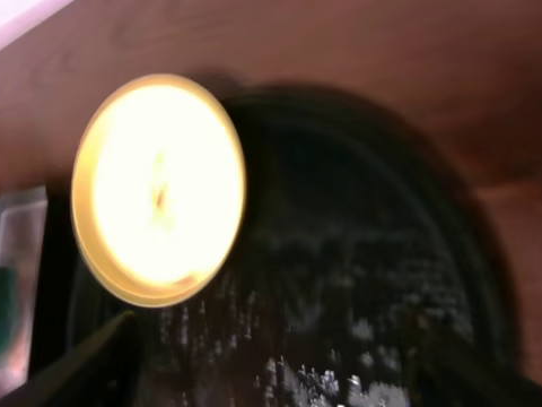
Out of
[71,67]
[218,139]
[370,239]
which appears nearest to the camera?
[370,239]

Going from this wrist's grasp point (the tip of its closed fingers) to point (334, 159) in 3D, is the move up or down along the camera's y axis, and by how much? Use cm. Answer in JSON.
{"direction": "up", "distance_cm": 6.5}

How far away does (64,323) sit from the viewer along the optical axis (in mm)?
374

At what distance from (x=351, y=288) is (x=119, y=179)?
23.6 centimetres

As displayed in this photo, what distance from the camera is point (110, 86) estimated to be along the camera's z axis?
0.424 meters

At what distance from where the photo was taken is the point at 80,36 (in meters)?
0.483

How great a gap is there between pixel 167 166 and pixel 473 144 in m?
0.235

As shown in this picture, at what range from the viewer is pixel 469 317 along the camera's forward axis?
201mm

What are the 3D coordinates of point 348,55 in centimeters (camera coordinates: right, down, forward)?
(5.6, -10.8, 26.8)

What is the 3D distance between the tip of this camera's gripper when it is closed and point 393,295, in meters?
0.150

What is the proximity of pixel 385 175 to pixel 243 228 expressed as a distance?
0.374ft

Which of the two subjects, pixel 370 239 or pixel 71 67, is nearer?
pixel 370 239

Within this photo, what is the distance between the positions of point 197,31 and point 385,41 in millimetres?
195

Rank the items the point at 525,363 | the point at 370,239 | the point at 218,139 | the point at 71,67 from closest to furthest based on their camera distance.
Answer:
the point at 525,363 < the point at 370,239 < the point at 218,139 < the point at 71,67

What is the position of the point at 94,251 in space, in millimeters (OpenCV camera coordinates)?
(-166, 45, 337)

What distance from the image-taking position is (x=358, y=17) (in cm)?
26.9

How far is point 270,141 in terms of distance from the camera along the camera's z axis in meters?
0.288

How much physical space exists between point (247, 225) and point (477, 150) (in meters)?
0.162

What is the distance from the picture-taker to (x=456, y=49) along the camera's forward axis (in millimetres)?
230

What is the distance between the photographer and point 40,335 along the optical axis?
35.5 cm

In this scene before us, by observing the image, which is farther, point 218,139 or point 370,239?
point 218,139

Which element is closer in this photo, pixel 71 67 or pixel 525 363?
pixel 525 363

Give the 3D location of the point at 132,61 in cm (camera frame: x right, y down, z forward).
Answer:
(-15.8, -16.2, 40.9)

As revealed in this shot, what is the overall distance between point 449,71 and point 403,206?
0.290ft

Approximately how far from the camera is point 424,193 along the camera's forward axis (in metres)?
0.223

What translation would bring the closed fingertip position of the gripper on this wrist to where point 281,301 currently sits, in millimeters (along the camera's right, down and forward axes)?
(11, 34, 165)

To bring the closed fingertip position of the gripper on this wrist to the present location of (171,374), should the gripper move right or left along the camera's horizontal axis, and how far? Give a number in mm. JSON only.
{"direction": "left", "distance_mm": 79}
